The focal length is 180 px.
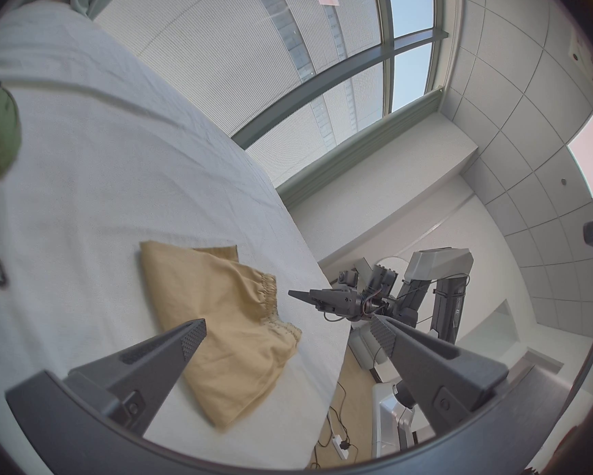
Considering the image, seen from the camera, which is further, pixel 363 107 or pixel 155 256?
pixel 363 107

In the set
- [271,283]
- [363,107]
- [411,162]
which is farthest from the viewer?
[411,162]

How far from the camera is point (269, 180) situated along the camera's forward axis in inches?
58.65

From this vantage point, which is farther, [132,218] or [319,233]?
[319,233]

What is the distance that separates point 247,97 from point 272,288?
1.354m

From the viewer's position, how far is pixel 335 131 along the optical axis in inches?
66.36

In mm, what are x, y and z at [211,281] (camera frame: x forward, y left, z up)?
(245, 128, -67)

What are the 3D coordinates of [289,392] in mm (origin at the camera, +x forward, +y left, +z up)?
(274, 9, -298)

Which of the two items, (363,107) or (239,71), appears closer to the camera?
(239,71)

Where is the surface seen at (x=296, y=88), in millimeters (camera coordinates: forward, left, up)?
(1137, -16, 1179)

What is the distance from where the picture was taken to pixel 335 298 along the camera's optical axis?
29.3 centimetres

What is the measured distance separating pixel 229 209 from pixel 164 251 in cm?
32.2

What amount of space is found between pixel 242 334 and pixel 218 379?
0.080m

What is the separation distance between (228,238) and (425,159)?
8.096 ft

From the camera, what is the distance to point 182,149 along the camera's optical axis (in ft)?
1.344

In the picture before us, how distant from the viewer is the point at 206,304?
0.724ft

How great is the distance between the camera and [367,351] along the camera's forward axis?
79.82 inches

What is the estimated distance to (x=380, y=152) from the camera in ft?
6.546

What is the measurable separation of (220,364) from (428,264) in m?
0.414

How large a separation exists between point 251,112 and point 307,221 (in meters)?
1.358

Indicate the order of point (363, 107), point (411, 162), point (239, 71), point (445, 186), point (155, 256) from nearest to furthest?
1. point (155, 256)
2. point (239, 71)
3. point (363, 107)
4. point (411, 162)
5. point (445, 186)

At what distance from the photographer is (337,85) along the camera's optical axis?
1.187 meters

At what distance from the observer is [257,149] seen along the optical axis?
55.54 inches
